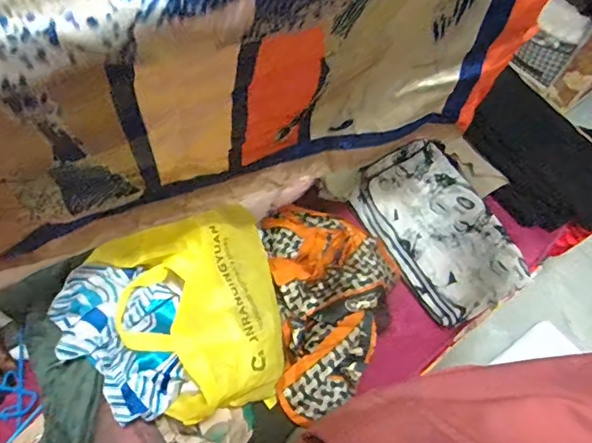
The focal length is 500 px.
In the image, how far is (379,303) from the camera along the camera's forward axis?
2.783 ft

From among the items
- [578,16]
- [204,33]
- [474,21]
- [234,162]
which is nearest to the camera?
[204,33]

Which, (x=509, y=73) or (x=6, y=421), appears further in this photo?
(x=509, y=73)

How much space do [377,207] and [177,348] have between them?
0.506 meters

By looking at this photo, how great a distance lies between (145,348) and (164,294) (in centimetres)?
8.8

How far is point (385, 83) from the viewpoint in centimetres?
65.3

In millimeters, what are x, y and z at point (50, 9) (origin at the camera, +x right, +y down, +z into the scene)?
(-151, -130, 305)

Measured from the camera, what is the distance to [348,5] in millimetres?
435

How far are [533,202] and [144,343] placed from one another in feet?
2.632

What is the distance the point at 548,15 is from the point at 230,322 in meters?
1.519

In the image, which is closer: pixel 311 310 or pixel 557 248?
pixel 311 310

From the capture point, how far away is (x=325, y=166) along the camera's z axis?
71.8 centimetres

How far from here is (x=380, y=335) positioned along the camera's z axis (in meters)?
0.905

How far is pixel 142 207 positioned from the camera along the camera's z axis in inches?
25.65

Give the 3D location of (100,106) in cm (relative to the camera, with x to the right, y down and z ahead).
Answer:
(-15.9, -9.4, 40.4)

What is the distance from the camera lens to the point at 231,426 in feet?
2.515

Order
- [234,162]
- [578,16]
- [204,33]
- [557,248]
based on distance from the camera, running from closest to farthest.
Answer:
[204,33] → [234,162] → [557,248] → [578,16]

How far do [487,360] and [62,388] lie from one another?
1.077 metres

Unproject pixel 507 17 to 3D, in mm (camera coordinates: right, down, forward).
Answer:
(252, -244, 594)

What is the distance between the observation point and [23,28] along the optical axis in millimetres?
300

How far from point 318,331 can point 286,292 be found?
8.7 centimetres

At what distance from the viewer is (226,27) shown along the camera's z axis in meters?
0.365
